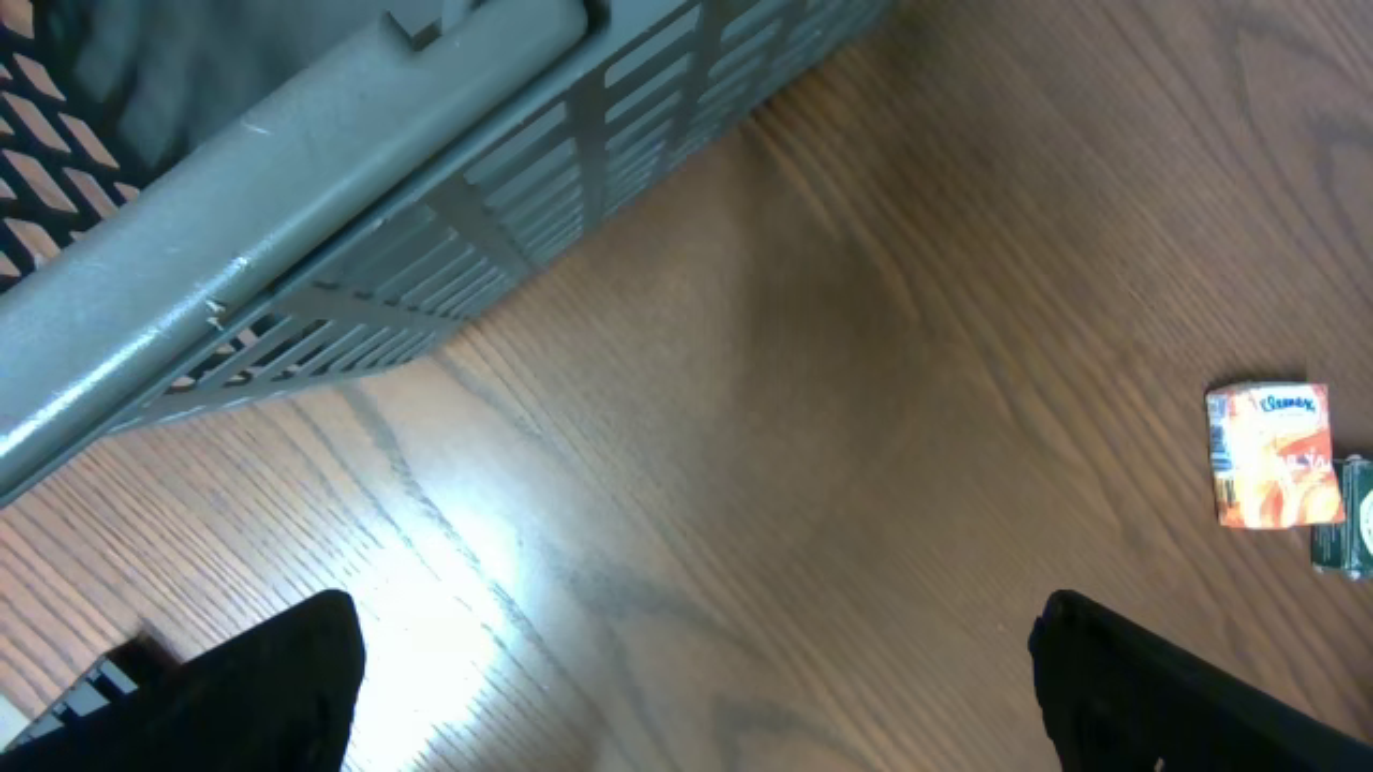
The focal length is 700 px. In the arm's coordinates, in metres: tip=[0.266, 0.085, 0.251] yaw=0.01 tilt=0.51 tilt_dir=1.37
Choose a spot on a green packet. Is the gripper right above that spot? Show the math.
Green packet: pixel (1341, 539)
Spot straight below the gripper: (632, 475)
Gap right in the image ≈ 0.379 m
Gap up in the image ≈ -0.034 m
Image right, in the arm's axes = (cos(yaw), sin(yaw)) = (cos(0.01), sin(0.01)) = (1.000, 0.010)
Image up, in the arm's axes = (-sin(yaw), cos(yaw)) = (-0.010, 1.000)
Move = gap right × image right + gap up × image up = 0.379 × (1.000, 0.010) + (-0.034) × (-0.010, 1.000) = (0.379, -0.030) m
New position = tip + move = (0.266, 0.085) + (0.379, -0.030) = (0.645, 0.055) m
Length of the move = √(0.379² + (-0.030)²) = 0.380 m
Lined up (within 0.02 m)? 0.380 ≥ 0.02, so no
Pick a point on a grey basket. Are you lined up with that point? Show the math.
Grey basket: pixel (440, 153)
Spot straight below the gripper: (632, 475)
Gap right in the image ≈ -0.041 m
Gap up in the image ≈ 0.076 m
Image right, in the arm's axes = (cos(yaw), sin(yaw)) = (cos(0.01), sin(0.01)) = (1.000, 0.010)
Image up, in the arm's axes = (-sin(yaw), cos(yaw)) = (-0.010, 1.000)
Move = gap right × image right + gap up × image up = -0.041 × (1.000, 0.010) + 0.076 × (-0.010, 1.000) = (-0.042, 0.076) m
New position = tip + move = (0.266, 0.085) + (-0.042, 0.076) = (0.224, 0.161) m
Length of the move = √((-0.042)² + 0.076²) = 0.087 m
Lined up (within 0.02 m)? 0.087 ≥ 0.02, so no
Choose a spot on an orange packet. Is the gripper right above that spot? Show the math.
Orange packet: pixel (1271, 417)
Spot straight below the gripper: (632, 475)
Gap right in the image ≈ 0.326 m
Gap up in the image ≈ 0.032 m
Image right, in the arm's axes = (cos(yaw), sin(yaw)) = (cos(0.01), sin(0.01)) = (1.000, 0.010)
Image up, in the arm's axes = (-sin(yaw), cos(yaw)) = (-0.010, 1.000)
Move = gap right × image right + gap up × image up = 0.326 × (1.000, 0.010) + 0.032 × (-0.010, 1.000) = (0.326, 0.035) m
New position = tip + move = (0.266, 0.085) + (0.326, 0.035) = (0.592, 0.120) m
Length of the move = √(0.326² + 0.035²) = 0.328 m
Lined up (within 0.02 m)? 0.328 ≥ 0.02, so no
